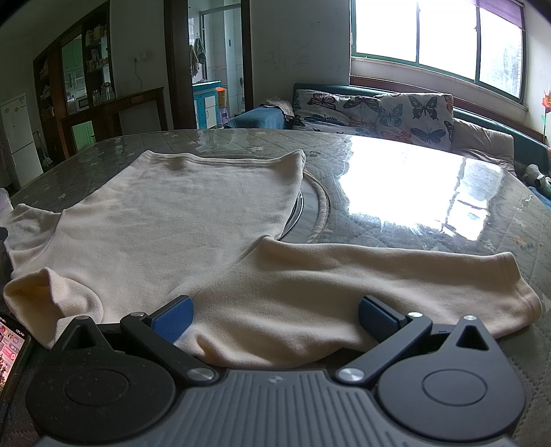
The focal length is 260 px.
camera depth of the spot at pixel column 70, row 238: 21 cm
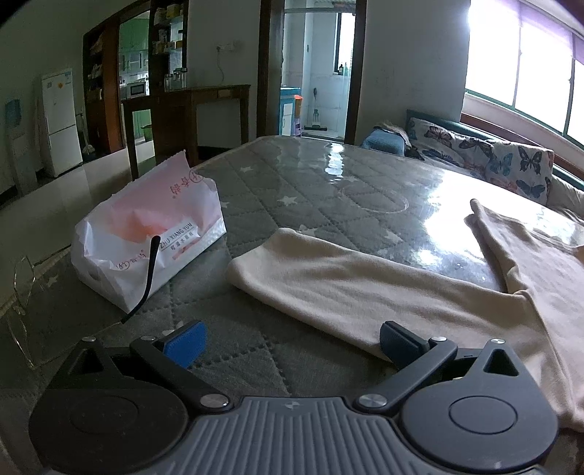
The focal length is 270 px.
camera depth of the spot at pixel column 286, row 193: 32 cm
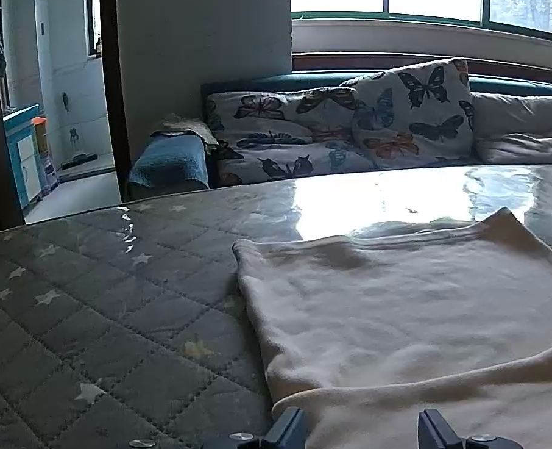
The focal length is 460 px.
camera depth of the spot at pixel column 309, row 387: 22 cm
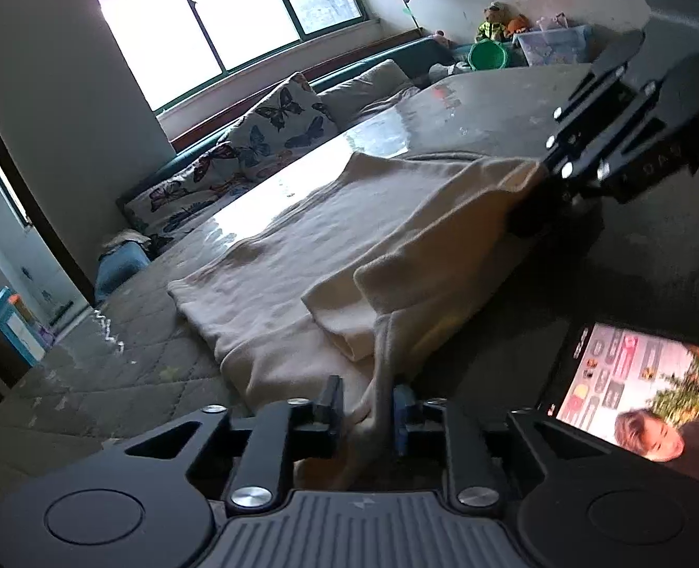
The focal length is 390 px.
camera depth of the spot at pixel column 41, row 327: 275 cm
